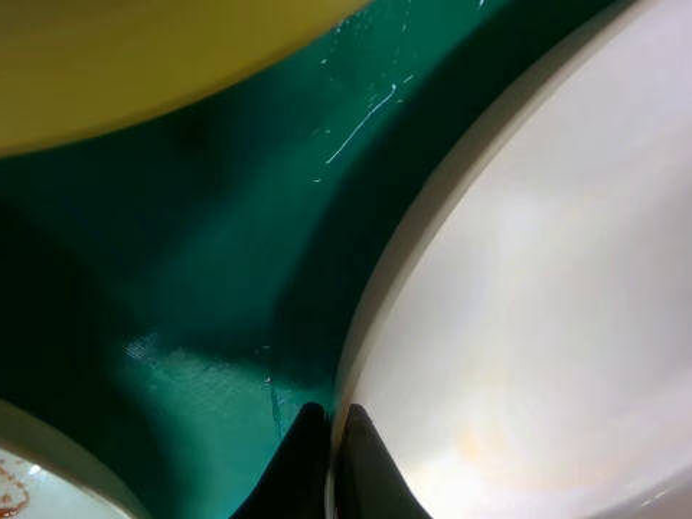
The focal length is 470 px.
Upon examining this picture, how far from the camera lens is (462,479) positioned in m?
0.13

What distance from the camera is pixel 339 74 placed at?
77mm

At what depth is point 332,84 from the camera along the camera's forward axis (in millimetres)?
78

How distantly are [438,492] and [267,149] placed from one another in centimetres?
9.9

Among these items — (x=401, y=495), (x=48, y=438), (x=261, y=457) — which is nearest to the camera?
(x=401, y=495)

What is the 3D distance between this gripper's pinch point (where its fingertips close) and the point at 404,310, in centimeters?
2.8

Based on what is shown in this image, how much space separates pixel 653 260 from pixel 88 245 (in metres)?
0.13

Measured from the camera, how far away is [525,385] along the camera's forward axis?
125 mm

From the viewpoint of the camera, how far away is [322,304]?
0.10 metres

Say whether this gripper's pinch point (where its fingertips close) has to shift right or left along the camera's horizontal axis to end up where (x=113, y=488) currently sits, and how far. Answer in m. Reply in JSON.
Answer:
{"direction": "left", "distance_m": 0.043}

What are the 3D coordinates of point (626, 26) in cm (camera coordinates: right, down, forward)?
(5.1, -4.3, 8.6)

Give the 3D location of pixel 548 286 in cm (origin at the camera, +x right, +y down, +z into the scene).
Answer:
(4.8, 0.6, 11.3)

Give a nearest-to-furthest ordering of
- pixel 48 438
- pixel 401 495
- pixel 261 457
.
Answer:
1. pixel 401 495
2. pixel 48 438
3. pixel 261 457

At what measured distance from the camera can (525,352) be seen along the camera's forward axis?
119 mm

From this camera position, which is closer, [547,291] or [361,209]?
[361,209]

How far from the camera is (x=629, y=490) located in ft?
0.54

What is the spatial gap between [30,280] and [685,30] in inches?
5.01

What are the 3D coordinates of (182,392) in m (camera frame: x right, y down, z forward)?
(-0.034, 0.028, 0.096)

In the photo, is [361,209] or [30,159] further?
[361,209]

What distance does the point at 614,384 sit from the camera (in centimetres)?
13.7

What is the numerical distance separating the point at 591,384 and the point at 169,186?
0.12 m

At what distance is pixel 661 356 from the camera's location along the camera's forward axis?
13.8 cm

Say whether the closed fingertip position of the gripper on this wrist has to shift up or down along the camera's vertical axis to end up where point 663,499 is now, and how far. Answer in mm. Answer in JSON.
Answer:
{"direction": "down", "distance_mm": 52}

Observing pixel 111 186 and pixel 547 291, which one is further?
pixel 547 291

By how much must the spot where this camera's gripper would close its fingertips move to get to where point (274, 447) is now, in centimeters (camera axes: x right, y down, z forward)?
(-1.3, 1.1, 1.6)
